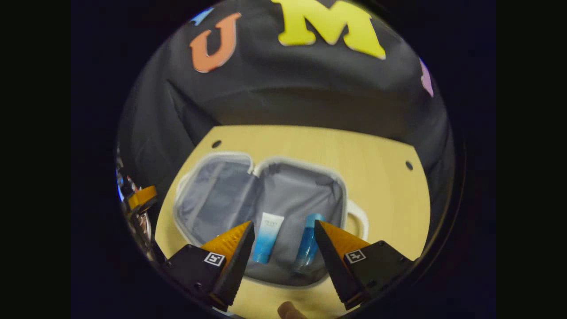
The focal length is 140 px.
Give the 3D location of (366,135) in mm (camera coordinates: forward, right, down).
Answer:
(479, 363, -172)

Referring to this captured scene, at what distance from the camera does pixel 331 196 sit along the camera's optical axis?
1.002ft

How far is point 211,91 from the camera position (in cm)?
28.3

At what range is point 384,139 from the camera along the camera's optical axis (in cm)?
46.2

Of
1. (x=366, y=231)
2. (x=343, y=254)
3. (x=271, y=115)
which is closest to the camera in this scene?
(x=343, y=254)

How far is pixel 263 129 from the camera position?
20.27 inches

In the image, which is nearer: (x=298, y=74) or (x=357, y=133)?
(x=298, y=74)

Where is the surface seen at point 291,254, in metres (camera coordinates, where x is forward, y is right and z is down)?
(0.242, 0.017, 0.214)

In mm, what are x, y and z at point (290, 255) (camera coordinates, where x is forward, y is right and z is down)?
(240, 16, 217)

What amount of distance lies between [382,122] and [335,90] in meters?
0.251

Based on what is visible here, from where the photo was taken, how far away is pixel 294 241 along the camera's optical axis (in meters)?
0.260

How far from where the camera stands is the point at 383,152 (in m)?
0.419

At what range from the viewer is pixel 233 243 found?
0.094 metres

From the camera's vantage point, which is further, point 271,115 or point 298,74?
point 271,115

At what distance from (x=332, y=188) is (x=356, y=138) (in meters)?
0.308

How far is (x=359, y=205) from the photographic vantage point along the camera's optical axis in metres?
0.309

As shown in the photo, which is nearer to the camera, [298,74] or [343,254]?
[343,254]

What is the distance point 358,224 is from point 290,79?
1.681 ft

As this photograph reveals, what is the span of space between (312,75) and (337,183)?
375 mm

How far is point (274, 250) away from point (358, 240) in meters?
0.231

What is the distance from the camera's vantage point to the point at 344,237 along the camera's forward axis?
0.326ft

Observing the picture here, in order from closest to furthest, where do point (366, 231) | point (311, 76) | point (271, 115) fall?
point (366, 231), point (311, 76), point (271, 115)

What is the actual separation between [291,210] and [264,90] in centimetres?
40.5
